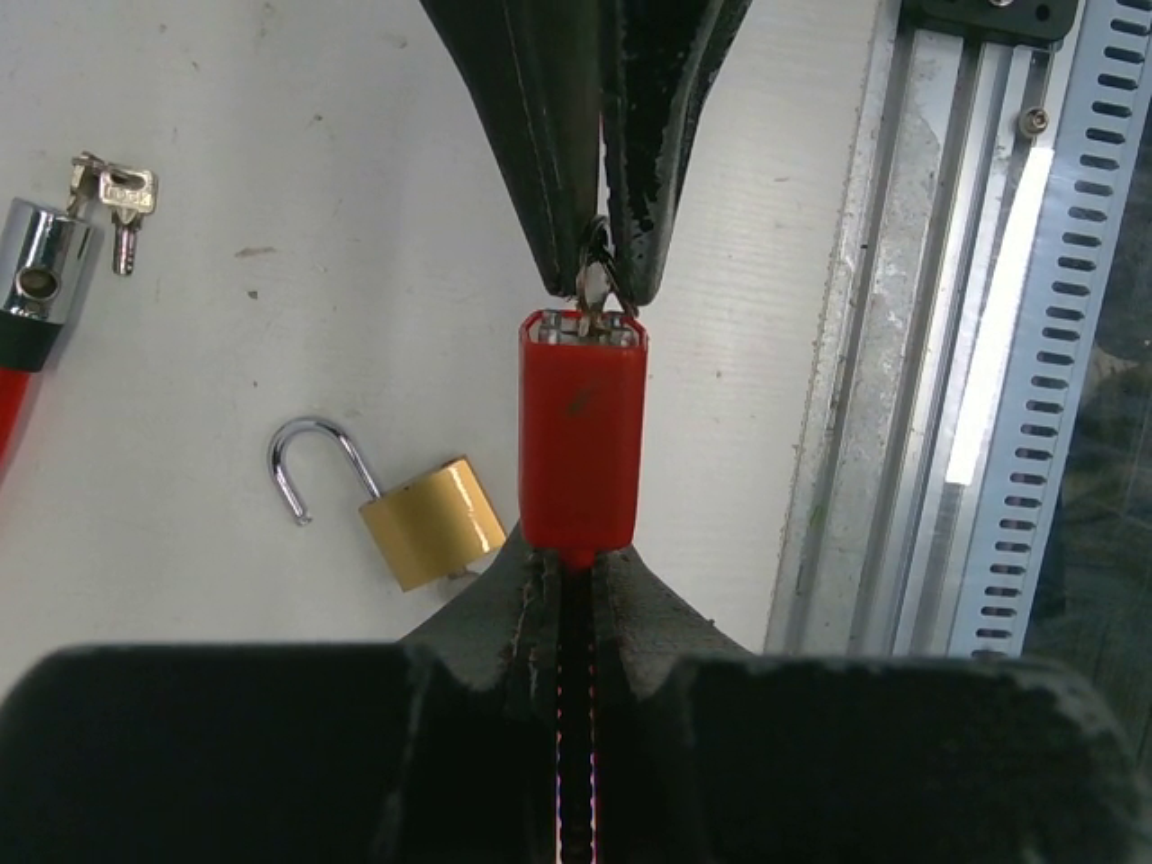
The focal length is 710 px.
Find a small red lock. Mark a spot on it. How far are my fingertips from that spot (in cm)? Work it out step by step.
Where the fingertips would meet: at (577, 525), depth ≈ 14.9 cm
Small red lock: at (582, 382), depth ≈ 9.9 cm
Ahead = object depth - fingertip depth = 9.9 - 14.9 = -5.0 cm
Right of the fingertips ≈ 0.1 cm
Down from the fingertips ≈ -2.6 cm
Distance = √(ahead² + right² + down²) = √((-5.0)² + 0.1² + (-2.6)²) = 5.6 cm
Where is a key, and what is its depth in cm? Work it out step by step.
Pixel: (126, 188)
Opposite edges: (128, 168), (128, 274)
Apparent size = 274 - 168 = 106 px
Real size ≈ 3.9 cm
Distance from the camera = focal length · real size / apparent size = 710 · 3.9 / 106 = 26.1 cm
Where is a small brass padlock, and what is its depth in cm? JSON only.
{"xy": [438, 522], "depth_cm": 28.3}
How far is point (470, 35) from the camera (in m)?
0.071
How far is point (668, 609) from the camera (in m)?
0.091
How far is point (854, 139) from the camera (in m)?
0.292
